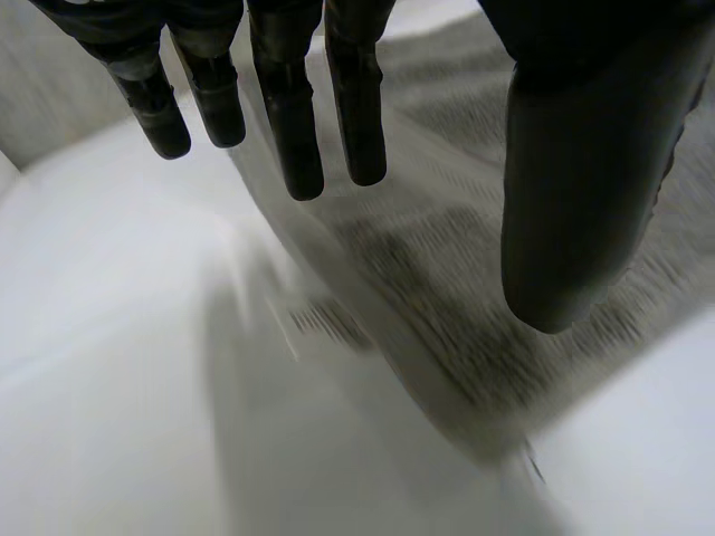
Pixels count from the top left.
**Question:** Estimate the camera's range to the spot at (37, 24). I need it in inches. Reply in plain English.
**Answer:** The distance between the lens and the spot at (37, 24) is 22.4 in.

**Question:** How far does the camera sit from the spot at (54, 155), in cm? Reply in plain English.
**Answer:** From the lens, the spot at (54, 155) is about 63.2 cm away.

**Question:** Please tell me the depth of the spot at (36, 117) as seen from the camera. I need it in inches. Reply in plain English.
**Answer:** The spot at (36, 117) is at a depth of 24.3 in.

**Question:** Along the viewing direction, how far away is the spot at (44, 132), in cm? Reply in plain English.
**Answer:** The distance from the camera to the spot at (44, 132) is 62.9 cm.

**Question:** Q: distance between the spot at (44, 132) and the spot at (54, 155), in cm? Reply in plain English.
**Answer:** The segment joining the spot at (44, 132) and the spot at (54, 155) has a length of 3.6 cm.

